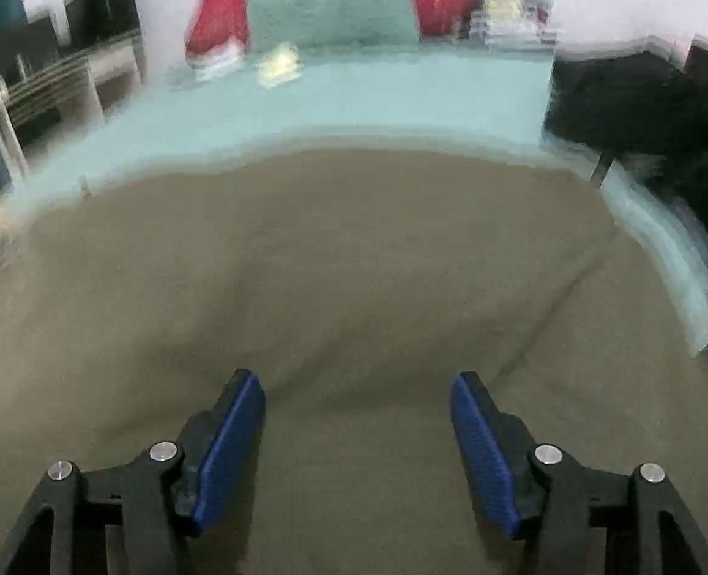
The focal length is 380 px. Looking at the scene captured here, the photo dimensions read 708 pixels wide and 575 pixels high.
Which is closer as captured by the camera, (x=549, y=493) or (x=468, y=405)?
(x=549, y=493)

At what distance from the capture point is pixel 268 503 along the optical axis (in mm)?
96

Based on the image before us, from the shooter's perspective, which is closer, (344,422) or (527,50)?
(344,422)

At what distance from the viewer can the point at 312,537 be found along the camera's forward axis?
88 mm

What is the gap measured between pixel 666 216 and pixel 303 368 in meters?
0.322

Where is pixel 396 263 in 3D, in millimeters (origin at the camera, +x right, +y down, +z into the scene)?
(19, -10, 162)

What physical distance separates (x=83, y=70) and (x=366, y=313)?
1.932m

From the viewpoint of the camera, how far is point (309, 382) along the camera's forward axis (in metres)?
0.130

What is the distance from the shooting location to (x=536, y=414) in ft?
0.372

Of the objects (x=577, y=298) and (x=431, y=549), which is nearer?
(x=431, y=549)

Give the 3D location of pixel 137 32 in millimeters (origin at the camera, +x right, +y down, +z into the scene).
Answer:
(-1105, -1292, 1336)

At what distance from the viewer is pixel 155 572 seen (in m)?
0.042

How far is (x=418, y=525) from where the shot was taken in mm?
89

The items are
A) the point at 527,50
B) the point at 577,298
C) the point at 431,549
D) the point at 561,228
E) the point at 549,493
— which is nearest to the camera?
the point at 549,493

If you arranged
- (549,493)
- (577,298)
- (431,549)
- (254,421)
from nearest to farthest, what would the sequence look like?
1. (549,493)
2. (431,549)
3. (254,421)
4. (577,298)

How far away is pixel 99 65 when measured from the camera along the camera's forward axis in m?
1.240

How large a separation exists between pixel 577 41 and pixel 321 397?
2016 millimetres

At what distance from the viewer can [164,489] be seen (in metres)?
0.063

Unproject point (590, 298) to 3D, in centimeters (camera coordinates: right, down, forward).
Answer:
(10.6, 0.5, 14.4)

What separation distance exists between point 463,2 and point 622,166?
40.28 inches

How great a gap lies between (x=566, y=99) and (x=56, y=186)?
32.91 inches

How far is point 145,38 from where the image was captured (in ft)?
4.805

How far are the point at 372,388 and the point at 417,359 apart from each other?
20mm
